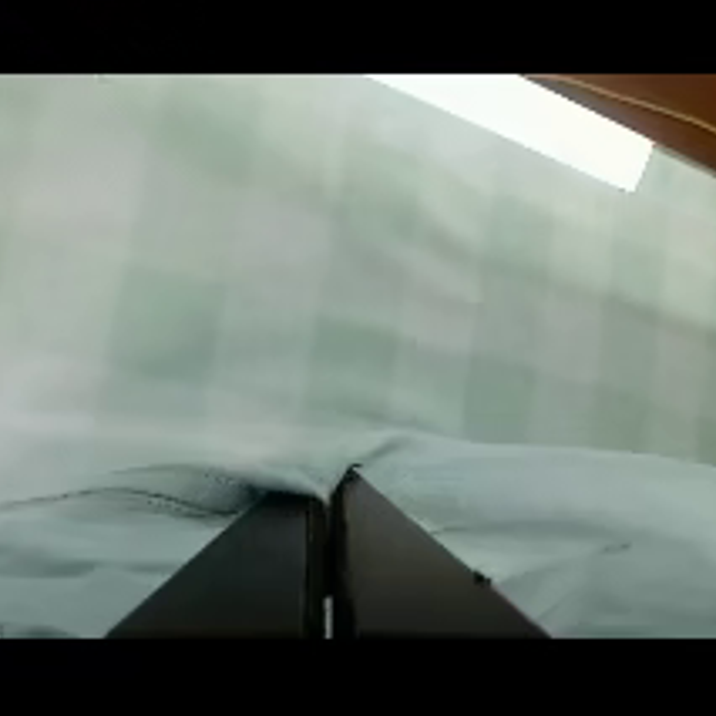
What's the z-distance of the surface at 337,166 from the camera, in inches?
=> Around 12.9 in.
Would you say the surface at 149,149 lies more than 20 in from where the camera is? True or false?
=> False
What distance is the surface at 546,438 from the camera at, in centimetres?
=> I'd estimate 37.3 cm.
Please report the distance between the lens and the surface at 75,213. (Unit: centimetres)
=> The depth is 27.6 cm.
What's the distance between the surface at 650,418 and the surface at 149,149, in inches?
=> I'd say 10.6 in.
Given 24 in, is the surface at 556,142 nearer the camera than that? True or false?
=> True
